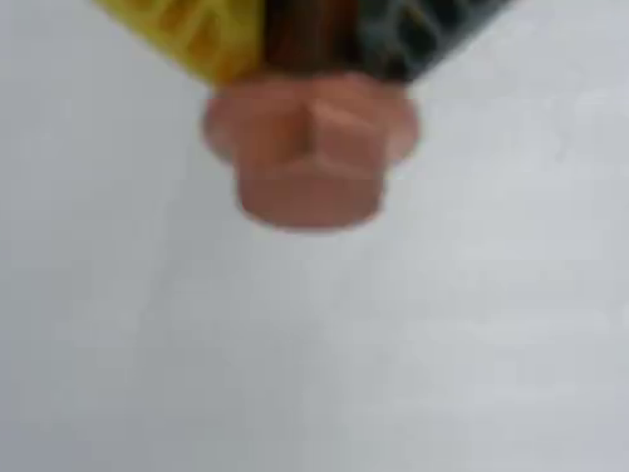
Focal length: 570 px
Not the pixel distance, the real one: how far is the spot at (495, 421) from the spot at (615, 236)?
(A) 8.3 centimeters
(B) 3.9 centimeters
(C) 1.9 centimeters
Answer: A
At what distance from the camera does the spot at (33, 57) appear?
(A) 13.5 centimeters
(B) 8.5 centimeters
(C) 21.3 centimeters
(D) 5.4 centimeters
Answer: C
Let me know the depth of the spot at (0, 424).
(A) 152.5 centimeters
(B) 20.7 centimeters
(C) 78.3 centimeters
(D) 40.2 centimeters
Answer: B
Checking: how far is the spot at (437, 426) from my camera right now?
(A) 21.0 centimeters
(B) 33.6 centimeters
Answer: A
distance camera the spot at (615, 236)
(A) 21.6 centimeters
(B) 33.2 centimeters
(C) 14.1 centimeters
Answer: A
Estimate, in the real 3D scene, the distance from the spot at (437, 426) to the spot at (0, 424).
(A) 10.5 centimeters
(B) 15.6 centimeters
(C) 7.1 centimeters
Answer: B
